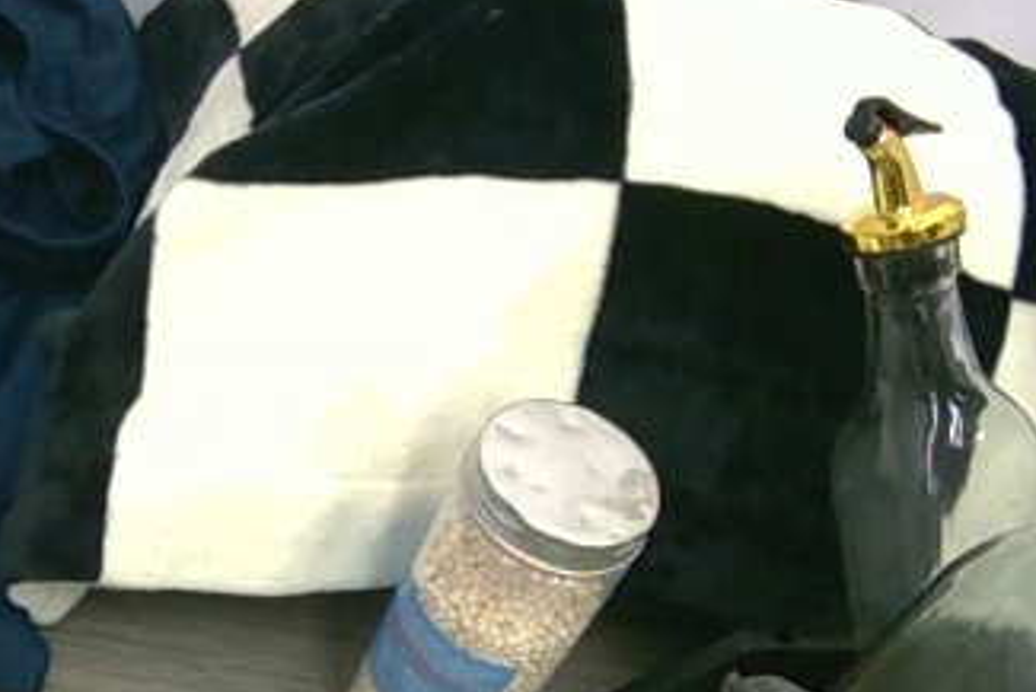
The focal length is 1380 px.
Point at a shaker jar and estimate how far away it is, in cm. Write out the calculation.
Position in the image: (543, 521)
Edge pixels: (415, 562), (574, 642)
Size in pixels = sqrt((574 - 415)^2 + (642 - 562)^2) = 178 px
Real size ≈ 5.4 cm
Distance = focal length * real size / size in pixels = 1380 * 5.4 / 178 = 41.9 cm
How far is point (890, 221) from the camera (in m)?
0.403
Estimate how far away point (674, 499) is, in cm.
48.2
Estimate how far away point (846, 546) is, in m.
0.441
